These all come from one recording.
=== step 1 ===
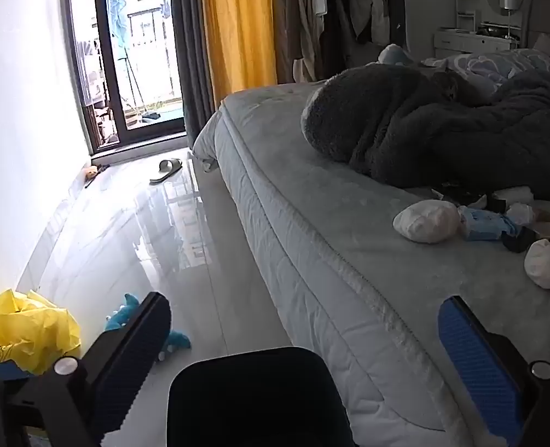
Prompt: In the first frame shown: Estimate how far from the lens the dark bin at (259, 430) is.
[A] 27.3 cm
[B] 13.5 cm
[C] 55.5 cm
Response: C

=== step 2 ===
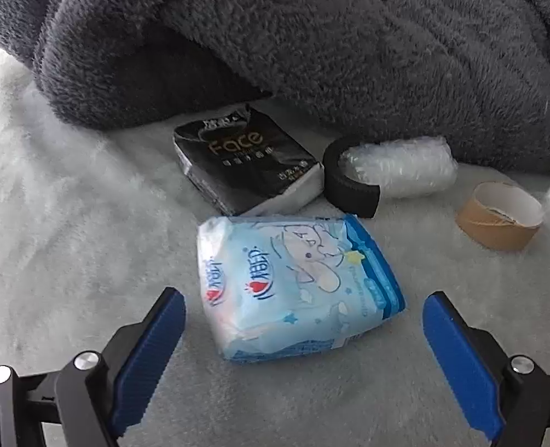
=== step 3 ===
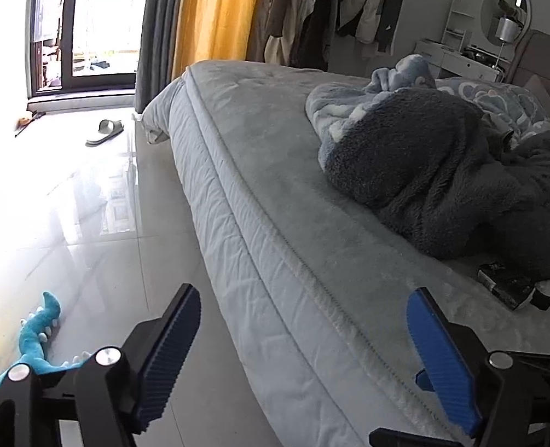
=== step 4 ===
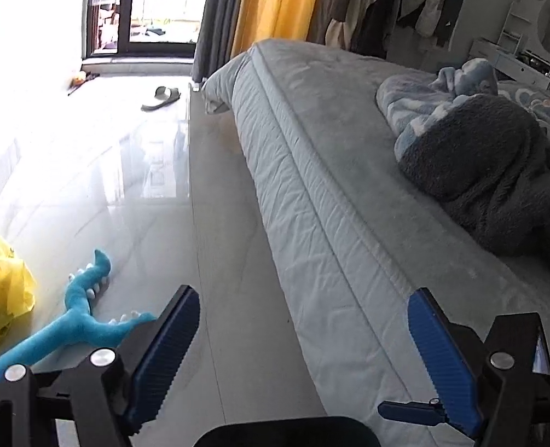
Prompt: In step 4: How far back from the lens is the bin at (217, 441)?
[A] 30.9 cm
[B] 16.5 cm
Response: A

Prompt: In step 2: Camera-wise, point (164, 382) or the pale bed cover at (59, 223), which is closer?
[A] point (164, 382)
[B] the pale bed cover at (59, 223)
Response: A

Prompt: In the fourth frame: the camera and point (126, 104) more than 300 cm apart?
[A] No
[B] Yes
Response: A

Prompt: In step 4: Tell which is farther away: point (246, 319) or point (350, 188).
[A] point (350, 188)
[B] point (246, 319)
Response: B

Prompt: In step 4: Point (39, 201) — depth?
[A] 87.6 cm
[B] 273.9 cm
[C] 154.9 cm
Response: A

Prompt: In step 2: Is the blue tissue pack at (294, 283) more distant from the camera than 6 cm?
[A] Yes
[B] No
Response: A

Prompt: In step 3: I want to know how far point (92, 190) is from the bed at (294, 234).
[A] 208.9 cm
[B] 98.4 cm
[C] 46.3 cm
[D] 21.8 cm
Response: B

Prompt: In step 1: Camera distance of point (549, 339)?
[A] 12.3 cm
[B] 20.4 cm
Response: B

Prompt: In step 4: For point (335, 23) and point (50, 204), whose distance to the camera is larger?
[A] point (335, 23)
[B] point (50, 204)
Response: A

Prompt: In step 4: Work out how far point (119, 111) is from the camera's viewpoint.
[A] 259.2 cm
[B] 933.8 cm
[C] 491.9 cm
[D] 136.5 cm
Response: D

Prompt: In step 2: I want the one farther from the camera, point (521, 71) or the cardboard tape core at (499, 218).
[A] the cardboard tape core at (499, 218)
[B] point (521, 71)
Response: B

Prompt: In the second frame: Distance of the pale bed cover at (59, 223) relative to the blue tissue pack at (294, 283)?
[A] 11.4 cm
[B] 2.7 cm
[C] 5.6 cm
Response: A

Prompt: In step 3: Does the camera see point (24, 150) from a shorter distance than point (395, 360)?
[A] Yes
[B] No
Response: B

